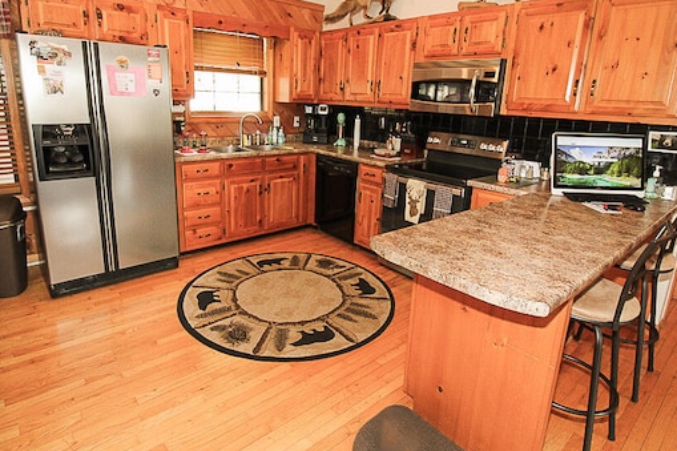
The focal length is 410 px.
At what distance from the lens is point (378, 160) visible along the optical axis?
3869 mm

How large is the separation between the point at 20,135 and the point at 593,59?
4324 millimetres

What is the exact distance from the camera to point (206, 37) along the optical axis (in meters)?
4.10

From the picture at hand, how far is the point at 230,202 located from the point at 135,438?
7.92ft

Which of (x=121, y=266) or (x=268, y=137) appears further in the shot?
(x=268, y=137)

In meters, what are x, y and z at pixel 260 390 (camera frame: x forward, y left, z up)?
(2.25, 0.43, -0.89)

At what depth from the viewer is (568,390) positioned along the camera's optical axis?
2.36 metres

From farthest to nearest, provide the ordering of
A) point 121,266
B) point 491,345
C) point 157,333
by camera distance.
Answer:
point 121,266 > point 157,333 > point 491,345

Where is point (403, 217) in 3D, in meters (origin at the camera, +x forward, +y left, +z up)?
(3.60, -0.57, 0.08)

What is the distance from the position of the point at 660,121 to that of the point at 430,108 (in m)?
1.63

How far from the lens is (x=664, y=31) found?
7.85 feet

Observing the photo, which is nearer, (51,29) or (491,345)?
(491,345)

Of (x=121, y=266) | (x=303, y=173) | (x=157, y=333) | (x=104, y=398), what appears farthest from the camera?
(x=303, y=173)

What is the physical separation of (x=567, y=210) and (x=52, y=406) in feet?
9.53

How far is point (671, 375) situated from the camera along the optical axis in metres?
2.55

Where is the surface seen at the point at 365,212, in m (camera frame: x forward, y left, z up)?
(4.00, -0.26, 0.14)

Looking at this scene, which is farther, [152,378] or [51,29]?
[51,29]

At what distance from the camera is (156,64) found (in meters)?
3.09

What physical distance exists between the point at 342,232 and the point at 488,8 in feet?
7.88

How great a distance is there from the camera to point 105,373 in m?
2.30

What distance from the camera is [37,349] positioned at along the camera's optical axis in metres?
2.46

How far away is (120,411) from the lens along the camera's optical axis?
80.6 inches

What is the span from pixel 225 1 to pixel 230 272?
2741 mm
